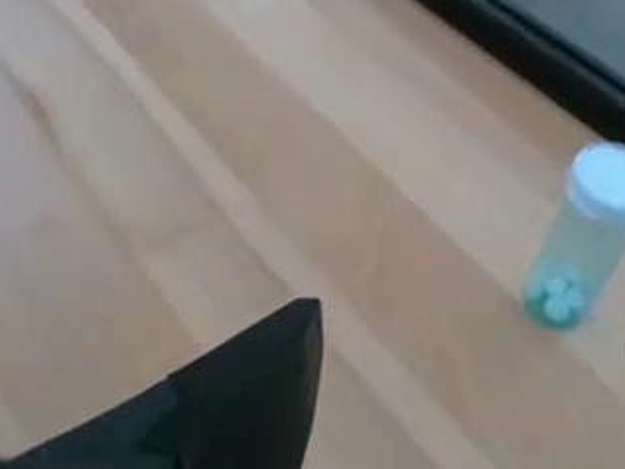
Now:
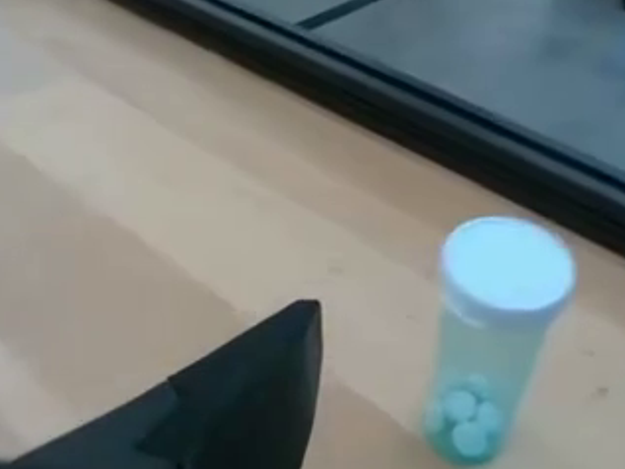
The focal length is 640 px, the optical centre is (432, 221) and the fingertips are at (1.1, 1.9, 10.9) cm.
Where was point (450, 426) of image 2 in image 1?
[545, 297]
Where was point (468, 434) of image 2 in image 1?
[557, 305]
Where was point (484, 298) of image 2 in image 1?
[599, 197]
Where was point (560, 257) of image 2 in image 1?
out of view
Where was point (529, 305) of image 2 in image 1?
out of view
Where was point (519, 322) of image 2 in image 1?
[618, 221]
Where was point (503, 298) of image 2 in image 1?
[613, 200]
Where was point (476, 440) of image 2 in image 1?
[562, 310]
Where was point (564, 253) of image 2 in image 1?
out of view
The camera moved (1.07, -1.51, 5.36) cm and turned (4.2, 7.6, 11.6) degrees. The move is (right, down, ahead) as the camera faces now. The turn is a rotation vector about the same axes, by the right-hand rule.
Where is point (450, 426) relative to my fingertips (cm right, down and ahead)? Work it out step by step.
Same point in image 1: (545, 297)
Lens distortion: small
With the camera's turn undone = (545, 297) rotated by (-4.2, -7.6, -11.6) degrees = (478, 327)
Parallax in y = 327 - 426 = -99 px
Pixels from centre = 327 - 221 = 106 px
Depth = (focal length * move down - pixels from centre * move ahead) / parallax = (640 * (-1.51) - 106 * 5.36) / (-99) = (-966.4 - 568.16) / (-99) = -1534.56 / (-99) = 15.5 cm
Right of the camera = (x - centre x) * depth / focal length = (450 - 432) * 15.5 / 640 = 0.4 cm
Down from the camera = (y - centre y) * depth / focal length = (426 - 221) * 15.5 / 640 = 5.0 cm
From the fingertips = (right, down, depth) - fingertips = (0.4, 5.0, 15.5) - (1.1, 1.9, 10.9) = (-0.7, 3.1, 4.6) cm
Between the fingers? no
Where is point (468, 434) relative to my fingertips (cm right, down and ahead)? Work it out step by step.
Same point in image 1: (557, 305)
Lens distortion: small
With the camera's turn undone = (557, 305) rotated by (-4.2, -7.6, -11.6) degrees = (491, 333)
Parallax in y = 333 - 434 = -101 px
Pixels from centre = 333 - 221 = 112 px
Depth = (focal length * move down - pixels from centre * move ahead) / parallax = (640 * (-1.51) - 112 * 5.36) / (-101) = (-966.4 - 600.32) / (-101) = -1566.72 / (-101) = 15.5 cm
Right of the camera = (x - centre x) * depth / focal length = (468 - 432) * 15.5 / 640 = 0.9 cm
Down from the camera = (y - centre y) * depth / focal length = (434 - 221) * 15.5 / 640 = 5.2 cm
From the fingertips = (right, down, depth) - fingertips = (0.9, 5.2, 15.5) - (1.1, 1.9, 10.9) = (-0.2, 3.3, 4.6) cm
Between the fingers? no
